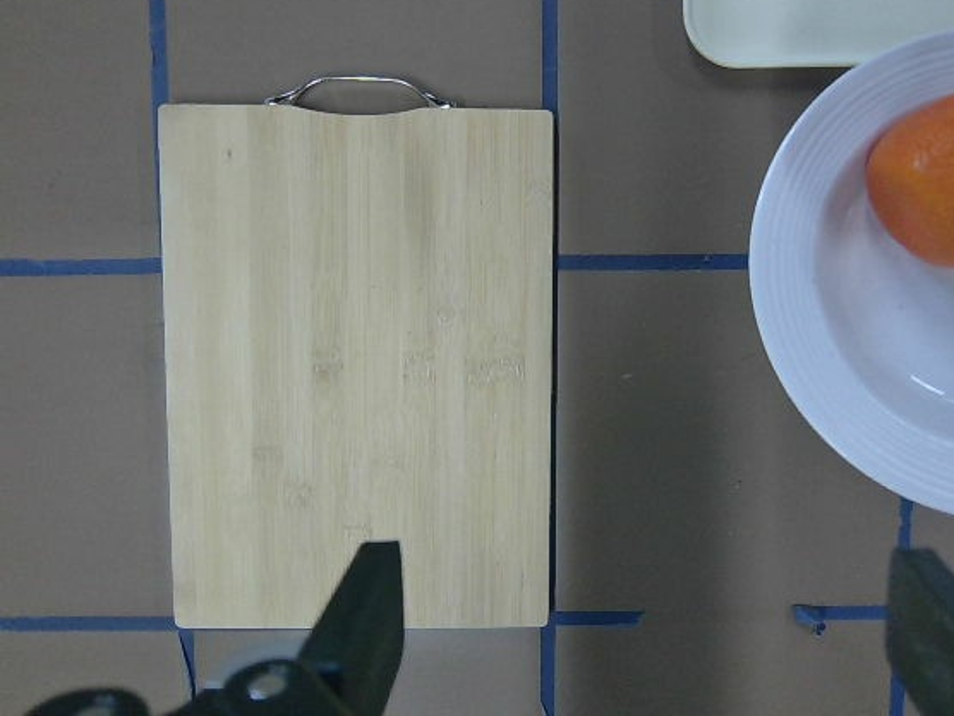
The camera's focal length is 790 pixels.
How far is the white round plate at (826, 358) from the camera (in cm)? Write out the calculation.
Physical span ≈ 25.0 cm
Edge pixels: (923, 38), (923, 503)
Span in the image = 503 - 38 = 465 px
Depth = focal length * physical span / span in the image = 790 * 25.0 / 465 = 42.5 cm
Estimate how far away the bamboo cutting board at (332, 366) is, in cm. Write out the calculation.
Physical span ≈ 24.7 cm
Edge pixels: (167, 366), (551, 366)
Span in the image = 551 - 167 = 384 px
Depth = focal length * physical span / span in the image = 790 * 24.7 / 384 = 50.8 cm
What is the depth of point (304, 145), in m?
0.498
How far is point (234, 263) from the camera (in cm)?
50.4
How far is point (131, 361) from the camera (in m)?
0.517
